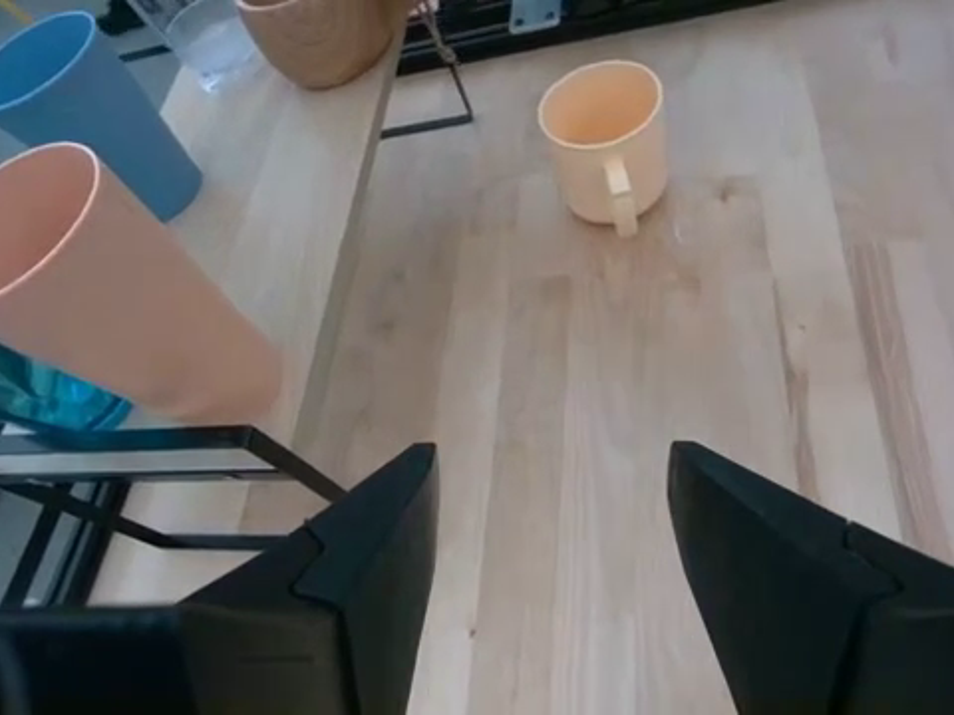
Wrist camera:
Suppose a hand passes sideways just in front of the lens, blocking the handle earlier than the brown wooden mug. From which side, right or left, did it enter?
Right.
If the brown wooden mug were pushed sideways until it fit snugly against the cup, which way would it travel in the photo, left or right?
Right.
